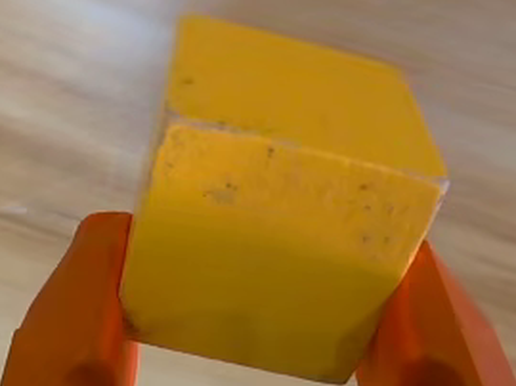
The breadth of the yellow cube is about 4.1 cm.
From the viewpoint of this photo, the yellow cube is 10.9 cm away.
